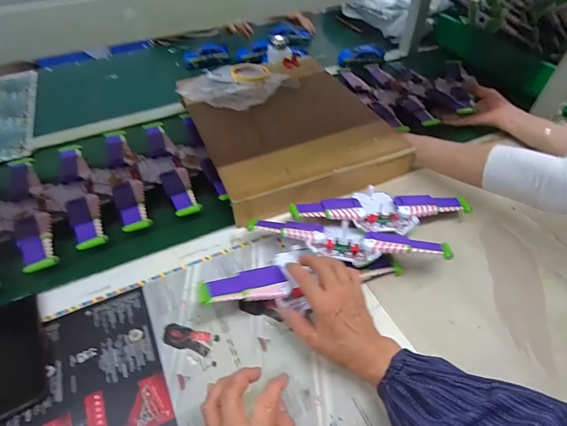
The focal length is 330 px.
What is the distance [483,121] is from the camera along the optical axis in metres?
0.76

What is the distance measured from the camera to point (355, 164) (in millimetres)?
583

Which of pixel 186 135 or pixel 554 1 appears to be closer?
pixel 186 135

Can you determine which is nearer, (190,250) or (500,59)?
(190,250)

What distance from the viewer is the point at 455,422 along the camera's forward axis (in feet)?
1.00

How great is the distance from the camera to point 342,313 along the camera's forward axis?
392mm

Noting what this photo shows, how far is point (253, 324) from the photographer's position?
0.45 meters

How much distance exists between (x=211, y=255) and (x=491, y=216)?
475 mm

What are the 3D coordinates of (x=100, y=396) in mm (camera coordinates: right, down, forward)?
(-216, 216, 382)

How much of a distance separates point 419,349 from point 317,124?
17.83 inches

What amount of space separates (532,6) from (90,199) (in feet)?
3.66

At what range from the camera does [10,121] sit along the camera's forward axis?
786 millimetres

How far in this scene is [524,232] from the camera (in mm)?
554

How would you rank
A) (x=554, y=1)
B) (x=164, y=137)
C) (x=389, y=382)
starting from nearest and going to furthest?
1. (x=389, y=382)
2. (x=164, y=137)
3. (x=554, y=1)

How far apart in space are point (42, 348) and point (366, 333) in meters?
0.41

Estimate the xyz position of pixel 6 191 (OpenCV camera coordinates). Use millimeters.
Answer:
(-490, -37, 589)

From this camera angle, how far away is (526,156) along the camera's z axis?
502mm

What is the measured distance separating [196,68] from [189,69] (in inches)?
0.86

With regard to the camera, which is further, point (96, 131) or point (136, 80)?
point (136, 80)

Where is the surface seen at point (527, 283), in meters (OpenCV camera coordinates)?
(0.359, 0.104, 0.493)

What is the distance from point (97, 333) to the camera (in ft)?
1.42

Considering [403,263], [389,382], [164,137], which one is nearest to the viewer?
[389,382]

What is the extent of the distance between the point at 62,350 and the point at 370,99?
30.80 inches
